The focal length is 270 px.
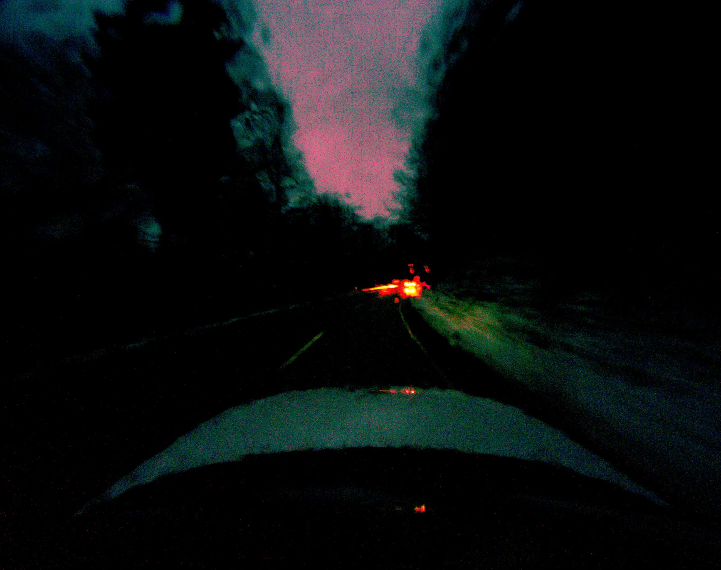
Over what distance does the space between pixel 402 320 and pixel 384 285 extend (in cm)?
4977

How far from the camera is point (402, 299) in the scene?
24.7 meters

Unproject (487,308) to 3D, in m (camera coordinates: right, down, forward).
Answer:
(4.09, 0.82, 9.06)

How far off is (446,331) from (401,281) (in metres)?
53.6

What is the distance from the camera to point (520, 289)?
26.1 feet

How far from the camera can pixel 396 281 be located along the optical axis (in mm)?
71583

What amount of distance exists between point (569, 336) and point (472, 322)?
11.6 feet

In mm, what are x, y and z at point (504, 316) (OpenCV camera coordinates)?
(3947, 931, 7671)

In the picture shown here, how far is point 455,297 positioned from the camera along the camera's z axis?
13.2m

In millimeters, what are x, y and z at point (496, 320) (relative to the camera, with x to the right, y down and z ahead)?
(3796, 1067, 7797)

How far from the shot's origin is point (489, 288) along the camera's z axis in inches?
381

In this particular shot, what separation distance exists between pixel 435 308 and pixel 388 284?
49.1 meters

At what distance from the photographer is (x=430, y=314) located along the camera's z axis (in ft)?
42.4

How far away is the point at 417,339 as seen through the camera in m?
7.33

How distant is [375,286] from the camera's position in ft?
194

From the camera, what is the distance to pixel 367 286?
174ft

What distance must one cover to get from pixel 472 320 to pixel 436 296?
9019mm
